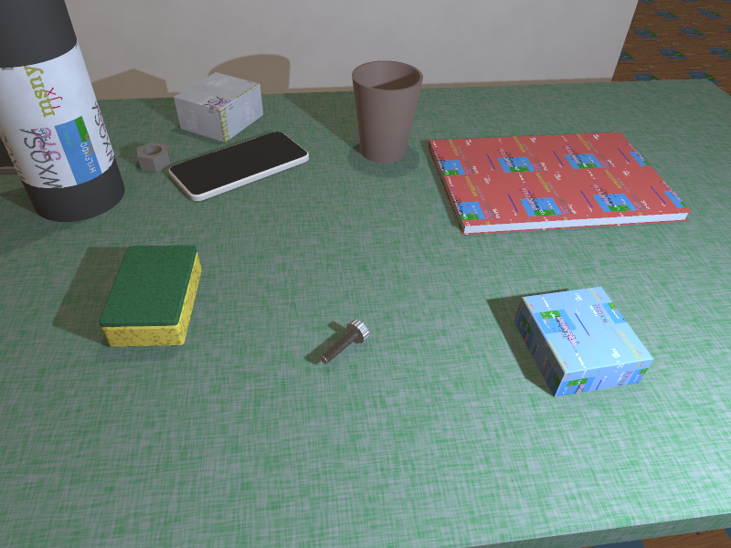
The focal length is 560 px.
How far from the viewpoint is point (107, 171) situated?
0.550 meters

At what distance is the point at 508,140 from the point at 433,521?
464 mm

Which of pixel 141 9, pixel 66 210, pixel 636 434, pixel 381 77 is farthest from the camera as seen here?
pixel 141 9

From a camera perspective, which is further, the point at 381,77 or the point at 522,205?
the point at 381,77

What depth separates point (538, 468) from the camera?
1.231 ft

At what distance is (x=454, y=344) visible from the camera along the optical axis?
1.479 ft

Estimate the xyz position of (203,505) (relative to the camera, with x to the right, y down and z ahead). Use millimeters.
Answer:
(-102, 145, 351)

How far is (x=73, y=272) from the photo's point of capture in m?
0.500

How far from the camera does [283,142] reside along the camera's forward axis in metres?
0.656

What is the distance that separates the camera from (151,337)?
433mm

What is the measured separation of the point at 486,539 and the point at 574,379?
0.431 feet

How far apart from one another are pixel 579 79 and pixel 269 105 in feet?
2.198

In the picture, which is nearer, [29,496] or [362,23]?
[29,496]

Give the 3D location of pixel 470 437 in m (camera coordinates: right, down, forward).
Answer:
(0.073, 0.114, 0.390)

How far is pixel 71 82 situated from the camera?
1.583 ft

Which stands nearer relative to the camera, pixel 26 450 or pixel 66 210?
pixel 26 450

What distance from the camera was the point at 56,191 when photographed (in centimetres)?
52.7

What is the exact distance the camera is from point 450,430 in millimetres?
394

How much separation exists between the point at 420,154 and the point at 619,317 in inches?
12.33

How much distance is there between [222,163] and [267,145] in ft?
0.197

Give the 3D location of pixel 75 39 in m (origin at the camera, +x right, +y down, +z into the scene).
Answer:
(-0.250, -0.202, 0.484)

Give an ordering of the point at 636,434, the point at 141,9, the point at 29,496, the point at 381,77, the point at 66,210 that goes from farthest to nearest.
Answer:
the point at 141,9
the point at 381,77
the point at 66,210
the point at 636,434
the point at 29,496

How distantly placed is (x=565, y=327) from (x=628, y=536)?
145 millimetres
